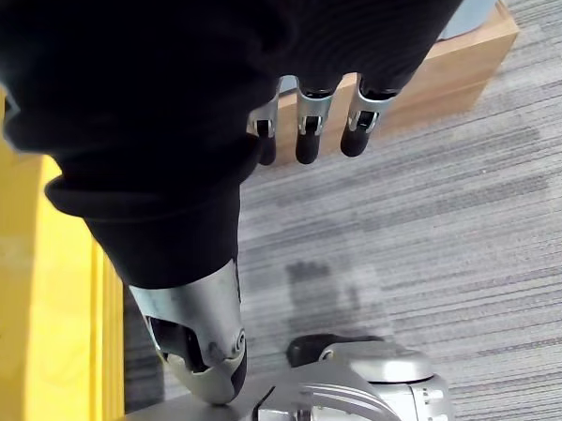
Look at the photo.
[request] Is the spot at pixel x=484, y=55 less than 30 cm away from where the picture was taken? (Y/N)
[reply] N.
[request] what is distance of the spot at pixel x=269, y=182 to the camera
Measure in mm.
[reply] 695 mm.
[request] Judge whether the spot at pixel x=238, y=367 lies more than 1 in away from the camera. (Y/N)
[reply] Y.
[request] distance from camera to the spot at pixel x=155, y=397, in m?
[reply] 0.575 m.
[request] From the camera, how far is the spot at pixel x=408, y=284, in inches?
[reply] 21.9 in.
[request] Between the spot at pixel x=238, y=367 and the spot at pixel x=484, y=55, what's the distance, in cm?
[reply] 62.0 cm.
